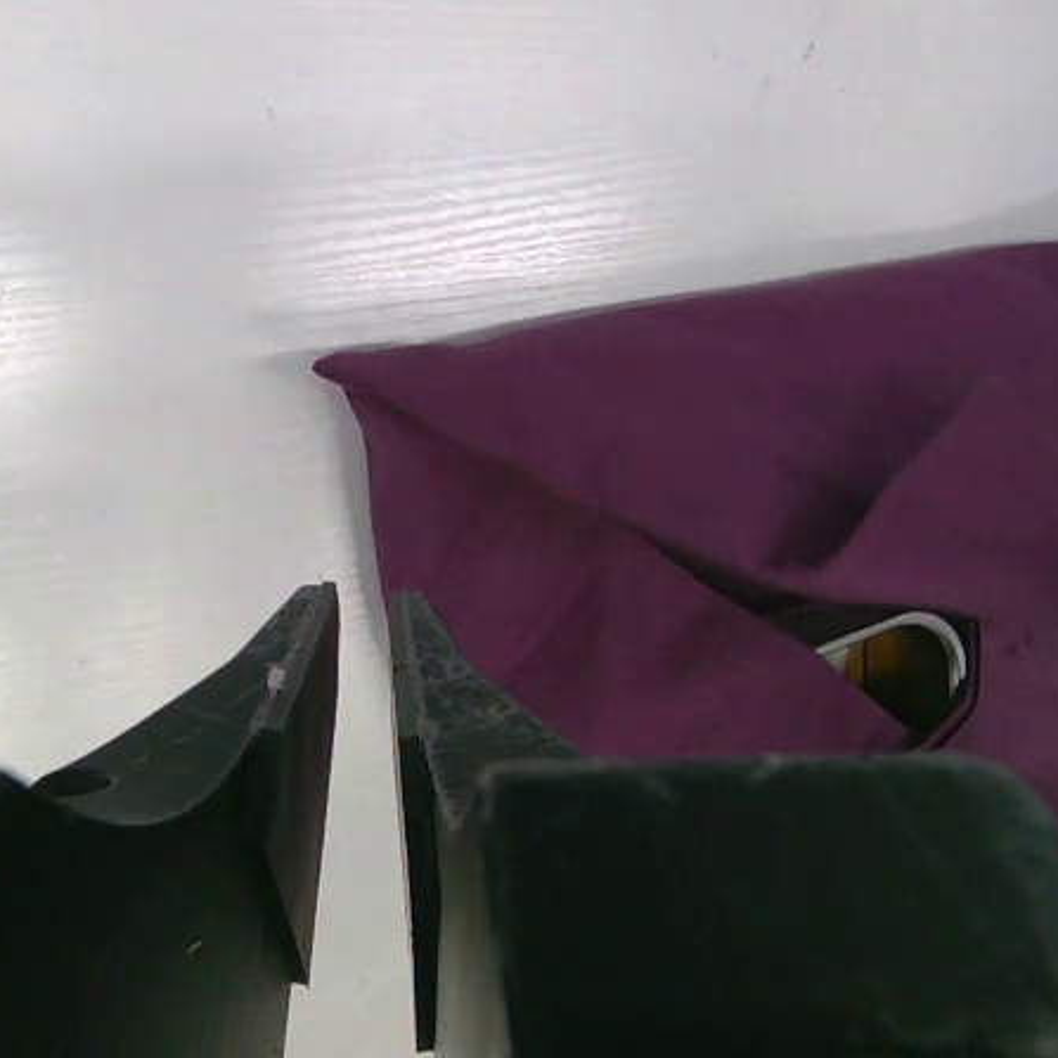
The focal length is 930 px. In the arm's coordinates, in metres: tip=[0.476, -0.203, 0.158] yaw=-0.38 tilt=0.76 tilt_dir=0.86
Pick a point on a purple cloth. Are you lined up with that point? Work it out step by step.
Purple cloth: pixel (919, 431)
Spot straight below the gripper: (240, 479)
Offset right in the picture ≈ 0.238 m
Offset up in the picture ≈ 0.008 m
Picture right, in the arm's axes = (cos(yaw), sin(yaw)) = (cos(-0.38), sin(-0.38)) = (0.929, -0.371)
Picture up, in the arm's axes = (-sin(yaw), cos(yaw)) = (0.371, 0.929)
Move = offset right × picture right + offset up × picture up = 0.238 × (0.929, -0.371) + 0.008 × (0.371, 0.929) = (0.224, -0.081) m
Goal = tip + move = (0.476, -0.203) + (0.224, -0.081) = (0.700, -0.284) m
Length of the move = √(0.224² + (-0.081)²) = 0.238 m
Lined up (within 0.02 m)? 0.238 ≥ 0.02, so no
